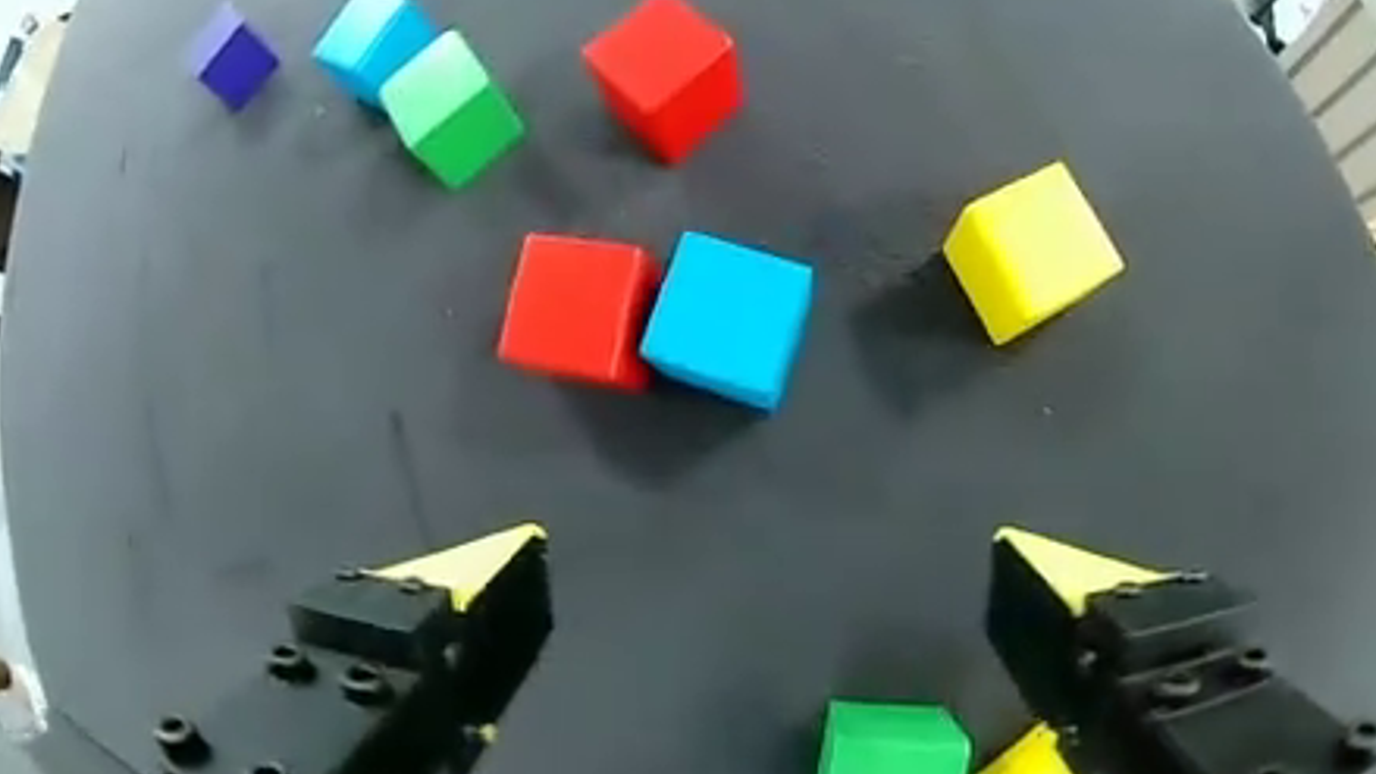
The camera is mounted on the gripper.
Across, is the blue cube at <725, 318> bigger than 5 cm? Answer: Nope.
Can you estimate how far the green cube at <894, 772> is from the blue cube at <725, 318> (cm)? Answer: ~10.8 cm.
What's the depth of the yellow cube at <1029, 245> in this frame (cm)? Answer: ~14.1 cm.
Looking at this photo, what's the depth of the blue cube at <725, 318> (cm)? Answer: ~14.3 cm.
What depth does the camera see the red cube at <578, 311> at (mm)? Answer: ~145 mm.
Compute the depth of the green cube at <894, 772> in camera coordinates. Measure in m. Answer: ~0.113 m.
